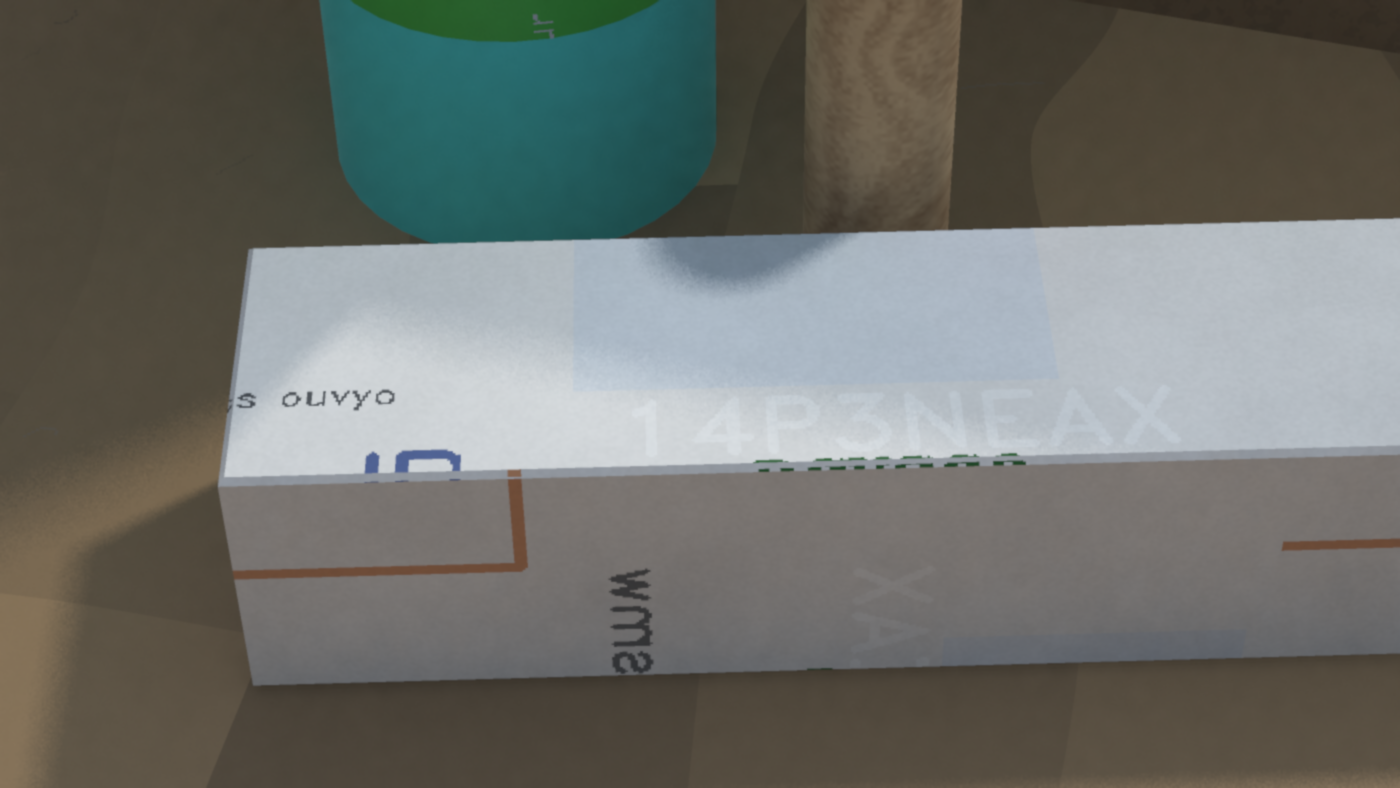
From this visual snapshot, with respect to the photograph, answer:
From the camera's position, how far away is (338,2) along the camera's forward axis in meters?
0.424

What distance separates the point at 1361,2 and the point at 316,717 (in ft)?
0.690

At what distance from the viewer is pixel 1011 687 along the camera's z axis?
0.377 metres

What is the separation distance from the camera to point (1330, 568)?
1.206 ft

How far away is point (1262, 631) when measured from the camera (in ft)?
1.232

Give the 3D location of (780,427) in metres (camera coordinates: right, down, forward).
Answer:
(0.010, 0.004, 0.357)

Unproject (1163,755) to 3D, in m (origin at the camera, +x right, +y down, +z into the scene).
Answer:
(0.059, 0.046, 0.368)

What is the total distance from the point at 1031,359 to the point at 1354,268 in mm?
46

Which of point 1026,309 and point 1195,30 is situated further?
point 1195,30

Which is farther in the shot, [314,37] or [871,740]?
[314,37]

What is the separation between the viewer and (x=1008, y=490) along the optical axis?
35.6cm

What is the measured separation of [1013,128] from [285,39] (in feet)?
0.395

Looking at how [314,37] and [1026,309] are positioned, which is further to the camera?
[314,37]

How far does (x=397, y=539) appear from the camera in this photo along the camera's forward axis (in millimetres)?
359

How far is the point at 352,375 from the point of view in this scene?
0.365 metres

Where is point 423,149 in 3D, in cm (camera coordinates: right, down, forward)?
(-4.1, -3.6, 42.9)

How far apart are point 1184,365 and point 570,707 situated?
0.090 m

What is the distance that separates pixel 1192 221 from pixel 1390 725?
0.101m

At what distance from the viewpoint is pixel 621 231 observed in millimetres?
442

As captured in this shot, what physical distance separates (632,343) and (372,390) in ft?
0.109

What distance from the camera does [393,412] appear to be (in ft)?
1.181
